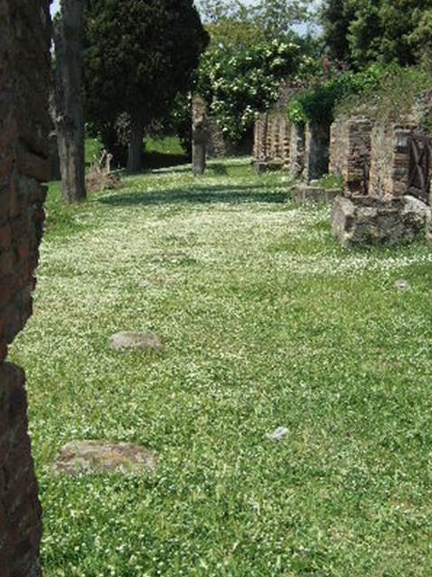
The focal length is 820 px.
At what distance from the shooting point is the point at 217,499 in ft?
15.0

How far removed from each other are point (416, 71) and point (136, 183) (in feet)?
35.2

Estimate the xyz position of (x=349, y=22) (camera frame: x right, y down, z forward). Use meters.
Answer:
(5.97, -11.85, 36.15)

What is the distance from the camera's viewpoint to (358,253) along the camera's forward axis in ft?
39.0

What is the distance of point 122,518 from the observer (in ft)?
14.0

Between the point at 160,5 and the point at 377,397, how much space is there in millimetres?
27039

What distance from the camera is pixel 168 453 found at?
5.13 meters

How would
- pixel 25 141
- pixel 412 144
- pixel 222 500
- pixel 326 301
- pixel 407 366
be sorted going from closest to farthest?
pixel 25 141 < pixel 222 500 < pixel 407 366 < pixel 326 301 < pixel 412 144

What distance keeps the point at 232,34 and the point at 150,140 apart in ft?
43.6

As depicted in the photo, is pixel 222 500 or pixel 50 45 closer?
pixel 50 45

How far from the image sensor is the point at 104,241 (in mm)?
14454

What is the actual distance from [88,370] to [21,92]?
4780 millimetres

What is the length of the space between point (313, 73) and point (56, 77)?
16107 mm

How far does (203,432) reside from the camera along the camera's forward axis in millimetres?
5503

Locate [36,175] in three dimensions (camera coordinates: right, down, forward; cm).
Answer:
(-57, -36, 260)

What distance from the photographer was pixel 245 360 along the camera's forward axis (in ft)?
23.4

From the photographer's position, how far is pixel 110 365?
7048 millimetres

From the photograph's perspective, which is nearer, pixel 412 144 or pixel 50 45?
pixel 50 45

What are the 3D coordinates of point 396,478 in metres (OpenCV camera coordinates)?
(1.05, 1.10, 4.87)

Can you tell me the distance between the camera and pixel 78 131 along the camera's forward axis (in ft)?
68.9

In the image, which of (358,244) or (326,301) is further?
(358,244)

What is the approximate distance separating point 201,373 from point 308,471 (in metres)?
1.91

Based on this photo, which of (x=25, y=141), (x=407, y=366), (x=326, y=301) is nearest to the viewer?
(x=25, y=141)
